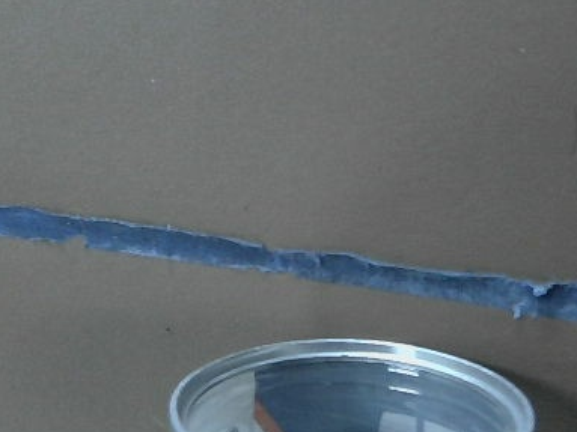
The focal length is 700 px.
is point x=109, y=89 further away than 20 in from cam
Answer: no
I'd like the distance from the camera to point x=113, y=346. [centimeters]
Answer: Maybe 20.8 cm.
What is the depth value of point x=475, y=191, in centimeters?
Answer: Somewhere near 17.5 cm.
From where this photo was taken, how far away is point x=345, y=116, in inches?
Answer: It's about 7.1 in away.
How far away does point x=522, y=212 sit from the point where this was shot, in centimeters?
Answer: Around 17.2 cm.
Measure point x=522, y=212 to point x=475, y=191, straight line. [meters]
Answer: ~0.013 m
